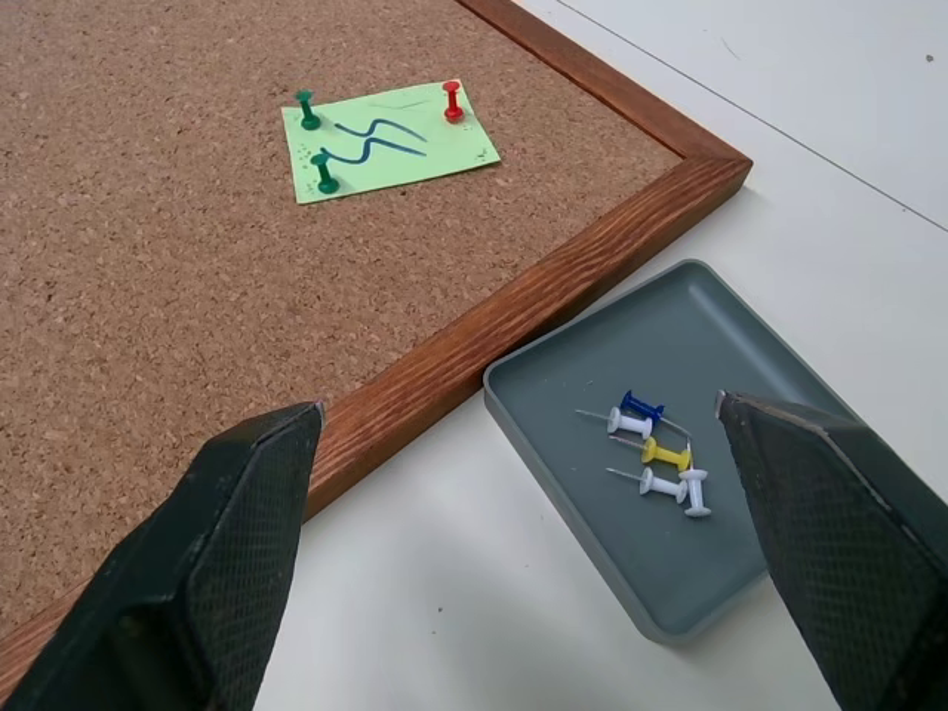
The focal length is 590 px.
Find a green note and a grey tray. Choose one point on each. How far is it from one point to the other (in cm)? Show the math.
Green note: pixel (388, 139), depth ~ 22.4 cm
Grey tray: pixel (696, 325), depth ~ 19.6 cm
Difference in the image plane ~ 13.0 cm
Depth difference = 22.4 - 19.6 = 2.8 cm
Total distance = sqrt(difference in the image plane**2 + depth difference**2) = sqrt(13.0**2 + 2.8**2) = 13.3 cm
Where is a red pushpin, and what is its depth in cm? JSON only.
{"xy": [454, 110], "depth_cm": 22.6}
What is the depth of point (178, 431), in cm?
16.6
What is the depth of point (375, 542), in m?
0.16
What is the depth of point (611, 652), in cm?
15.1
